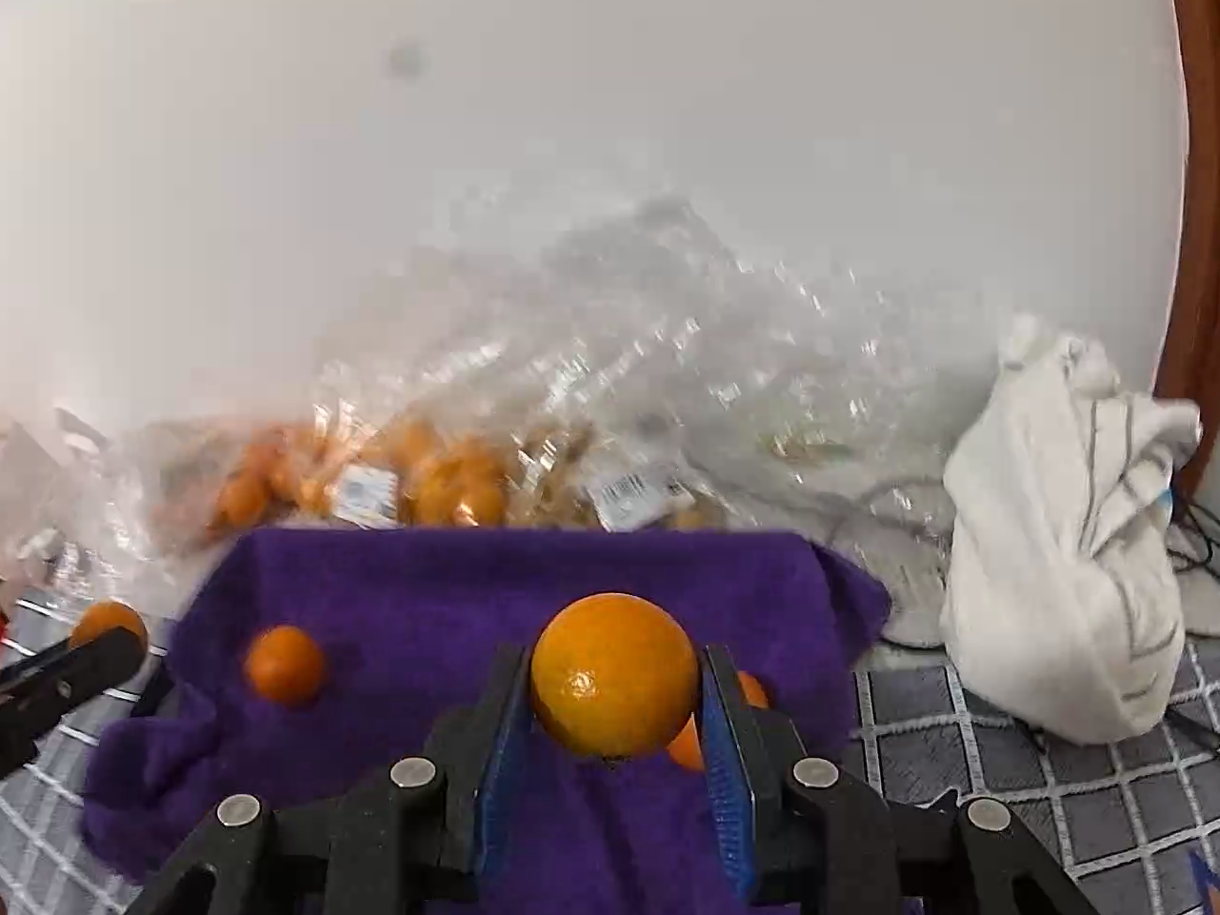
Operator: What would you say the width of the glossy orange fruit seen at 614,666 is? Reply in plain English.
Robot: Around 1.3 inches, I'd say.
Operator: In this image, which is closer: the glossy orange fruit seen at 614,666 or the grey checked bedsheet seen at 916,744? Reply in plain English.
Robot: That would be the glossy orange fruit.
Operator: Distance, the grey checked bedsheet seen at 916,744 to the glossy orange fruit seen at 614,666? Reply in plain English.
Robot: They're about 6.9 inches apart.
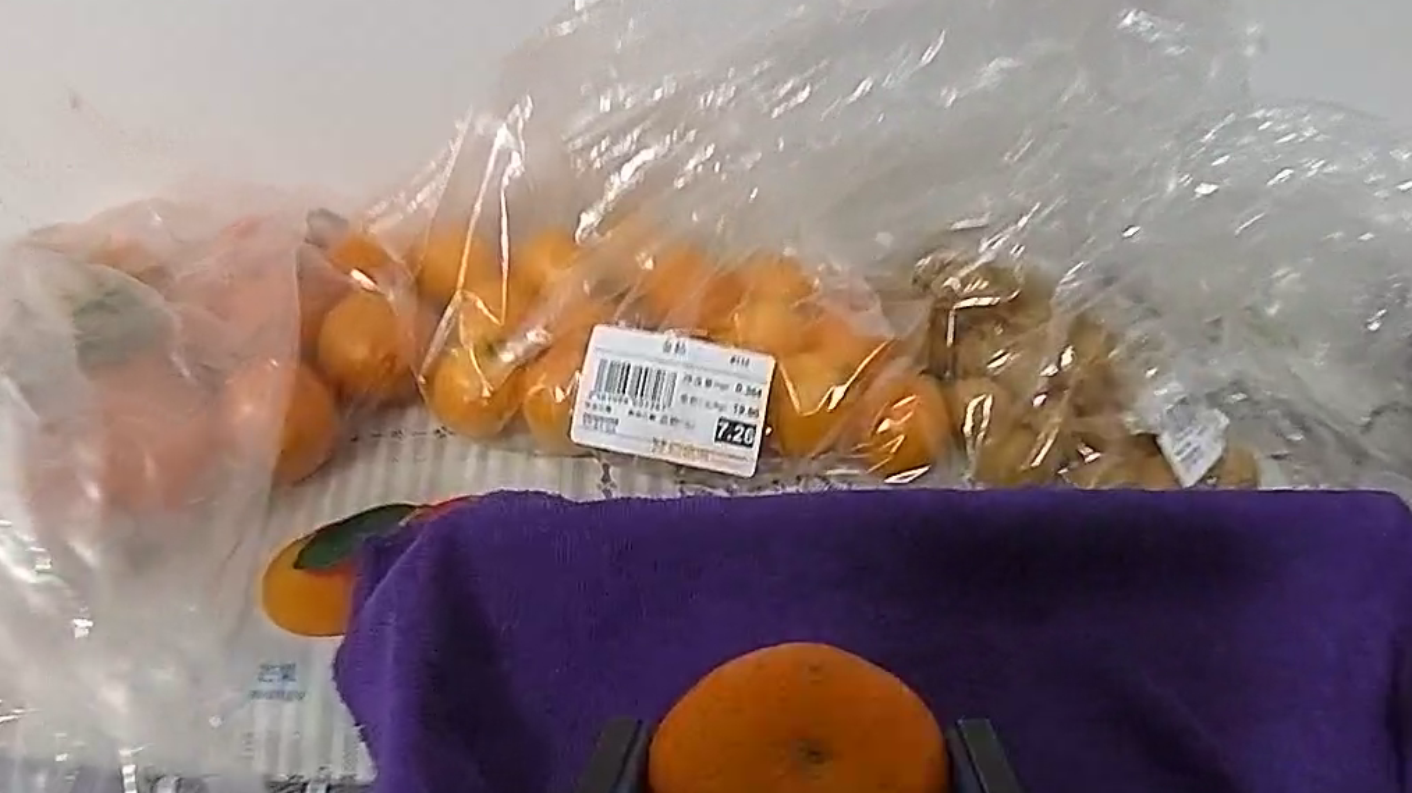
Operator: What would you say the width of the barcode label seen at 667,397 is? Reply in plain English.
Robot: Around 1.5 inches, I'd say.
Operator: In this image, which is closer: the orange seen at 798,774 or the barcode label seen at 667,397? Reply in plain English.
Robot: That would be the orange.
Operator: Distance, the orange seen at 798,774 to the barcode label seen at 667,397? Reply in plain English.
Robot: They're about 6.7 inches apart.
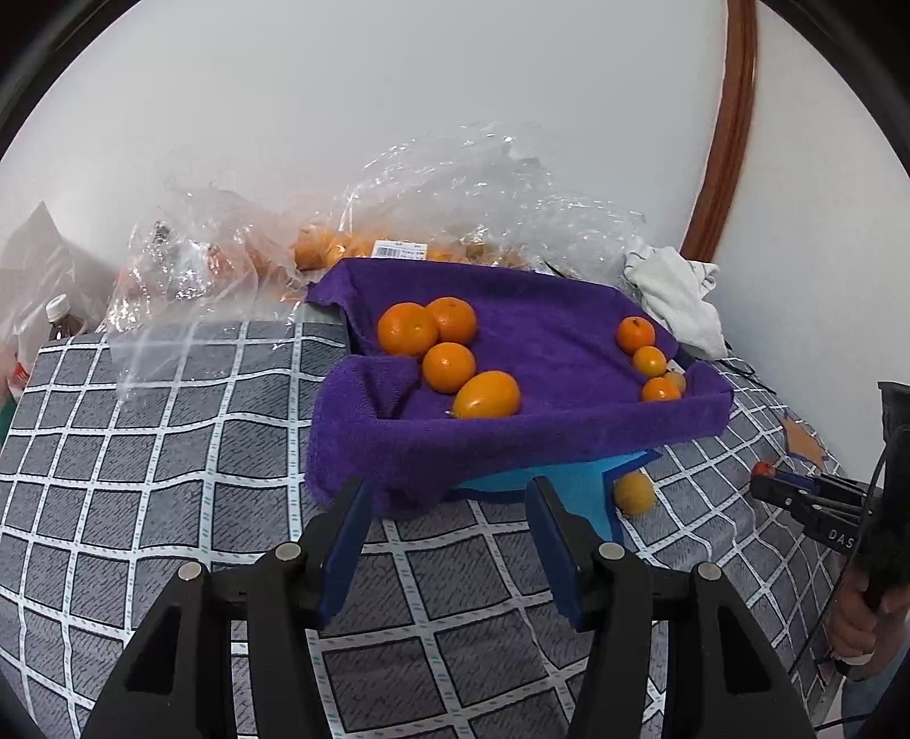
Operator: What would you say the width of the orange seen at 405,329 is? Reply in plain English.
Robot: Around 1.6 inches, I'd say.
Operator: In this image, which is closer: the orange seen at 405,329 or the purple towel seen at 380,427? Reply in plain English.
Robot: That would be the purple towel.
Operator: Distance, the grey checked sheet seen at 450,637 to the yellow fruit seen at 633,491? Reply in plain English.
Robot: They're about 5.0 inches apart.
